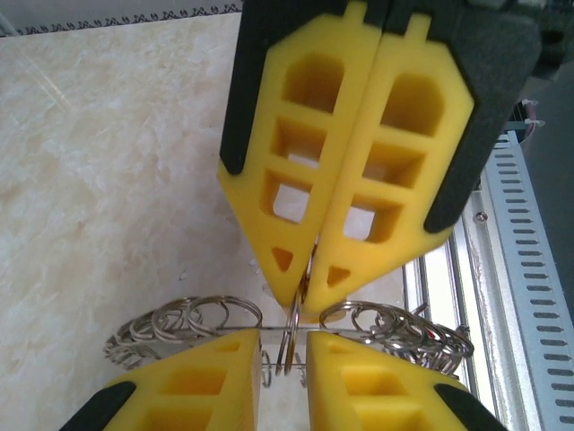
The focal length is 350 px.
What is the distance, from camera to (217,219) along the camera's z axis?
0.386 m

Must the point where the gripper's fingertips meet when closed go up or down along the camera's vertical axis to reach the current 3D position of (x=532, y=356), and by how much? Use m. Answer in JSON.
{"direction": "down", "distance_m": 0.076}

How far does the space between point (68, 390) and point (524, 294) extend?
1.372 ft

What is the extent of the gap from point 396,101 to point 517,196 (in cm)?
34.1

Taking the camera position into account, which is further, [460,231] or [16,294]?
[16,294]

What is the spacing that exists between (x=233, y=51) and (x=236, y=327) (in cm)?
39.6

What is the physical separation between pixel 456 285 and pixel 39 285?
16.76 inches

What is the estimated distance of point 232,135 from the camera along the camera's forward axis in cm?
7.2

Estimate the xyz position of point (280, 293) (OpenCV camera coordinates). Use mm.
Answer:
(0, 18, 83)

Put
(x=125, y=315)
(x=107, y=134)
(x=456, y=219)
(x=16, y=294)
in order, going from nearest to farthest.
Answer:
(x=456, y=219)
(x=125, y=315)
(x=16, y=294)
(x=107, y=134)

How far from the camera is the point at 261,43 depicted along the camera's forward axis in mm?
66

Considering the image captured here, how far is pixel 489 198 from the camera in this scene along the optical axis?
0.345 metres

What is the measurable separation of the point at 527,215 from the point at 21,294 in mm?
526

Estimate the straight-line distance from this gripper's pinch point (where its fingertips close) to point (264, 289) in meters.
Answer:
0.246

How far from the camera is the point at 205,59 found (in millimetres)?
516

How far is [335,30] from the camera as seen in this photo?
0.063 m

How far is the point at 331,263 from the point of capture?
7.8 cm

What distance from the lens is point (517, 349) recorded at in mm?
282

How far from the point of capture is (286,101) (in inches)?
2.80

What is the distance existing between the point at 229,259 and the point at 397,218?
30.1cm

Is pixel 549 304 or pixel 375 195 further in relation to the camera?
pixel 549 304

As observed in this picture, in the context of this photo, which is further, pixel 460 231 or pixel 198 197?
pixel 198 197

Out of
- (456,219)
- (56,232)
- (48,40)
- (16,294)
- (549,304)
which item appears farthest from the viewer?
(48,40)

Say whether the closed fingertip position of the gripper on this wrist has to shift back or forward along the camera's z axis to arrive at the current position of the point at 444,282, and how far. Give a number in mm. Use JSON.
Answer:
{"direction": "forward", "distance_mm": 223}

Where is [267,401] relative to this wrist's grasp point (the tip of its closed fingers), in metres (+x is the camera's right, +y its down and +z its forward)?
(-0.012, 0.119, 0.200)

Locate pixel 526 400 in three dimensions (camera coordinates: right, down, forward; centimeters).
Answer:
(18.8, 13.8, 26.6)

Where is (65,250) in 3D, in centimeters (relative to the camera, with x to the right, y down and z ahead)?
(-24.5, 3.6, 39.8)
